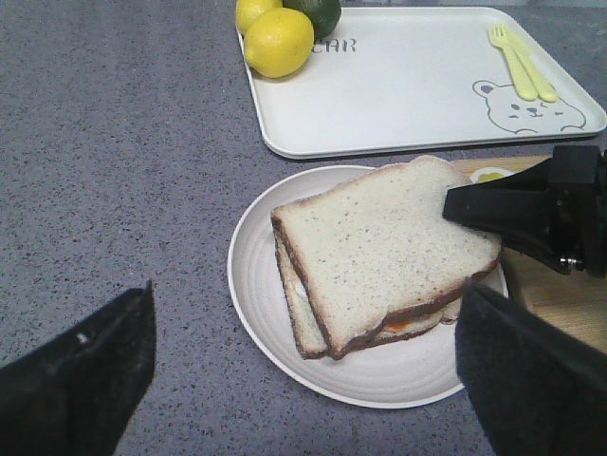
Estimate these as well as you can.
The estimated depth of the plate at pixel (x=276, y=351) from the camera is 293 millimetres.
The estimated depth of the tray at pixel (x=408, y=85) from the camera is 525 millimetres.
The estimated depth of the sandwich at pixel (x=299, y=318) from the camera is 307 millimetres.
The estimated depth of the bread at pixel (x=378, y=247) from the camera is 309 millimetres.
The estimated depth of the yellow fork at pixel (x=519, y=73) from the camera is 552 millimetres.
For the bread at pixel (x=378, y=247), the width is 130 millimetres.
